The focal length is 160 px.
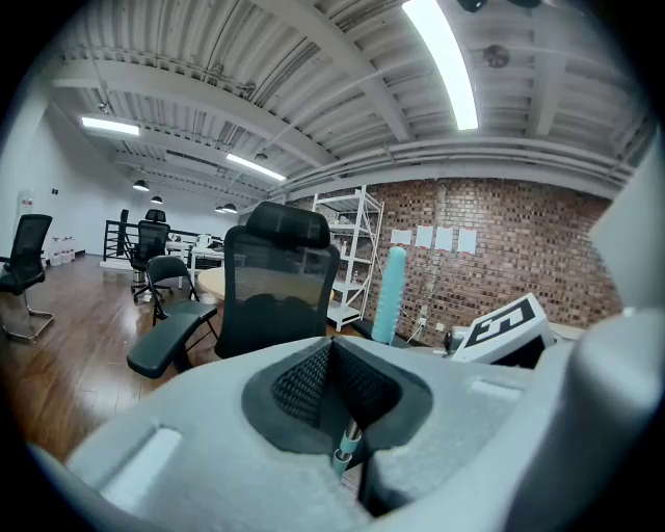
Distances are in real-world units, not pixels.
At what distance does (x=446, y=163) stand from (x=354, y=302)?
2640mm

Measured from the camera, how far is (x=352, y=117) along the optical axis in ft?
5.740

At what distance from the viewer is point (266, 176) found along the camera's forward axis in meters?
3.682

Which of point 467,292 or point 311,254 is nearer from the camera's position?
point 311,254

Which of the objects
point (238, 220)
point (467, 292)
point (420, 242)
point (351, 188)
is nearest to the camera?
point (467, 292)

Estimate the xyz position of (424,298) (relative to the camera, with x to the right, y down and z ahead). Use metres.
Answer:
(1.249, 0.503, 1.935)

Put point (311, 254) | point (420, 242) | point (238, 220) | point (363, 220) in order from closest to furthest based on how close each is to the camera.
point (311, 254) < point (420, 242) < point (363, 220) < point (238, 220)

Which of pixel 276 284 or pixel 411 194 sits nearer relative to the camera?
pixel 276 284

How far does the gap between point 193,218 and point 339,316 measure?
213.31 inches

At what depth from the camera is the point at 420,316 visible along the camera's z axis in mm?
1942

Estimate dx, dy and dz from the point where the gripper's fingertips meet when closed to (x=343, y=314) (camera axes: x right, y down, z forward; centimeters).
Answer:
(13.7, 66.3, 196.4)

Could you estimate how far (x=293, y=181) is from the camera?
12.188ft

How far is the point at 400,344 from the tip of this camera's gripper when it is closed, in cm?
39.0

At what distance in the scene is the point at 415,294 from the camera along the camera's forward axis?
2.031 meters

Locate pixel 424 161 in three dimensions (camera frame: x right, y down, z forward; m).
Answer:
(1.450, -1.590, 2.029)

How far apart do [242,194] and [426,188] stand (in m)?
5.312

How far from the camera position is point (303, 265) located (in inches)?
27.02

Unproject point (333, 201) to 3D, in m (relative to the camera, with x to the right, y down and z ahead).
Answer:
(0.005, -0.964, 2.388)

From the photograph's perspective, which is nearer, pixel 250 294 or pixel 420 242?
pixel 250 294

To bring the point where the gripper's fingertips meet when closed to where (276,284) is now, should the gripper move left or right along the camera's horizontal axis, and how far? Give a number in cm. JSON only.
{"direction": "left", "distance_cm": 24.0}

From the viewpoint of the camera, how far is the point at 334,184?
127.68 inches

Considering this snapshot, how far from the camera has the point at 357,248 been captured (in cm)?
265.6

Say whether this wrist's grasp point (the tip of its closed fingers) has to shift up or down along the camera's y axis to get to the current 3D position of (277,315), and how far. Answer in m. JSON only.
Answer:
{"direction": "down", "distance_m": 0.167}

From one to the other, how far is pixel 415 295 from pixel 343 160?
2412 millimetres

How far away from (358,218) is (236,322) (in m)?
1.793

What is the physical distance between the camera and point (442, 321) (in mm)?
1735

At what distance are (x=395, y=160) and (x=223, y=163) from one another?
3.795m
